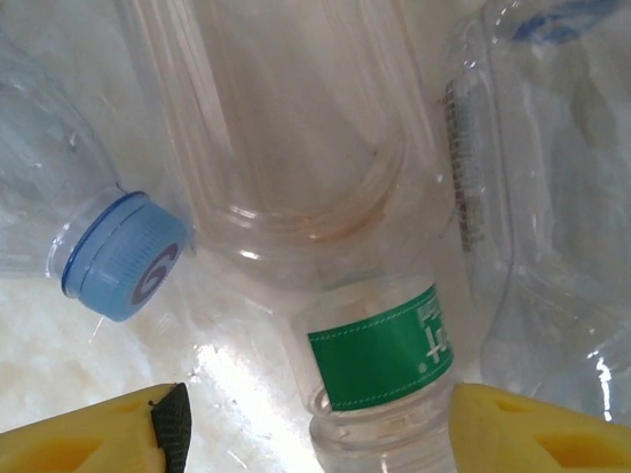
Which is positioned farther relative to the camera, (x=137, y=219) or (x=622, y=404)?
(x=622, y=404)

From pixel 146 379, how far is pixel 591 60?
0.566 feet

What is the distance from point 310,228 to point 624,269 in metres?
0.095

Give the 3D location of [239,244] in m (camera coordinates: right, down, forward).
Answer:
(-0.024, 0.003, 0.146)

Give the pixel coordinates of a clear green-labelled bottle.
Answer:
(385,352)

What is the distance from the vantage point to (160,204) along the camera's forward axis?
0.148 metres

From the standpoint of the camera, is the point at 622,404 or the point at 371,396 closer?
the point at 371,396

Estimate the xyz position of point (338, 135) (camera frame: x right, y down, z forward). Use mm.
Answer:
(7, -31, 140)

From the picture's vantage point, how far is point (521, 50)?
0.431ft

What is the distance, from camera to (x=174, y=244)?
11.9 cm

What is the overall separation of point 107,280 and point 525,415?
0.093 m

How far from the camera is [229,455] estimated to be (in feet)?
0.499

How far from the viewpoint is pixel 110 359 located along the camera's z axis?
0.155m

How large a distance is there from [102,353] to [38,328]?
25 mm

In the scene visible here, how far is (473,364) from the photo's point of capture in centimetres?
14.0

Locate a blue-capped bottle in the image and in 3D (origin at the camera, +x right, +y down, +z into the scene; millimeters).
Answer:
(121,257), at (-46, 5, 107)

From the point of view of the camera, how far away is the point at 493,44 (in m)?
0.132

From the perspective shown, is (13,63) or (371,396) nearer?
(371,396)

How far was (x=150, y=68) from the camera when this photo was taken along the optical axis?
0.145 meters
